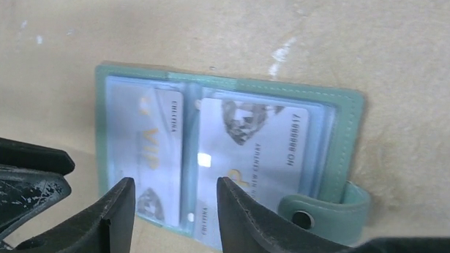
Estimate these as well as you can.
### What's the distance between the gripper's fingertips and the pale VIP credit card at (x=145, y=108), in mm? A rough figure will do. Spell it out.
sixty-seven millimetres

